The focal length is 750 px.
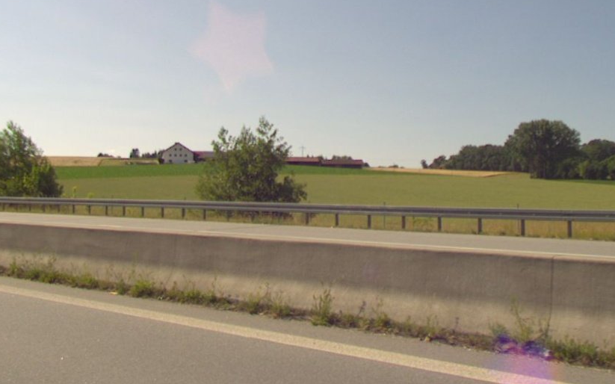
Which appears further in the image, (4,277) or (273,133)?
(273,133)

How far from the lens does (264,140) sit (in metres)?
34.3

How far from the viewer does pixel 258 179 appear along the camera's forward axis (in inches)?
1328

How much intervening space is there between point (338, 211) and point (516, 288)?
1883 centimetres

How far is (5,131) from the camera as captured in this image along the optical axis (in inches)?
1900

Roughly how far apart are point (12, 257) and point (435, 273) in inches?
307

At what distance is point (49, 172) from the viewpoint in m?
45.3

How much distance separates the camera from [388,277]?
297 inches

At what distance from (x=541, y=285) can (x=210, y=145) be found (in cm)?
3029

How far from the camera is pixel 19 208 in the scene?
42.5 metres

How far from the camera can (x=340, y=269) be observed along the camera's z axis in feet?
25.9

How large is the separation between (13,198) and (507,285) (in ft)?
144

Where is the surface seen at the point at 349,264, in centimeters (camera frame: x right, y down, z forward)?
(44, 74, 788)

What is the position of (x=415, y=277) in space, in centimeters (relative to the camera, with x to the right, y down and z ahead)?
(104, 80, 727)

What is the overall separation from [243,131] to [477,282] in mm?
28336

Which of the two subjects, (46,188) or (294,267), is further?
(46,188)

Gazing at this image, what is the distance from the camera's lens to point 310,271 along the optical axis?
8.14m

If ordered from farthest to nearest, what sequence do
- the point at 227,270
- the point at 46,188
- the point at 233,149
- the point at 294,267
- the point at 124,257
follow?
the point at 46,188 > the point at 233,149 > the point at 124,257 > the point at 227,270 > the point at 294,267

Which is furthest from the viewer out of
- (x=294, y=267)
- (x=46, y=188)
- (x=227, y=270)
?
(x=46, y=188)

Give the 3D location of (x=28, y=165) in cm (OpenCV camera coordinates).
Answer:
(-1762, -162, 4629)

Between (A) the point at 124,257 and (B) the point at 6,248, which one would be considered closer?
(A) the point at 124,257

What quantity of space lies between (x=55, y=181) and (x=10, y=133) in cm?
491

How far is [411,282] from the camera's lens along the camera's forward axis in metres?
7.38
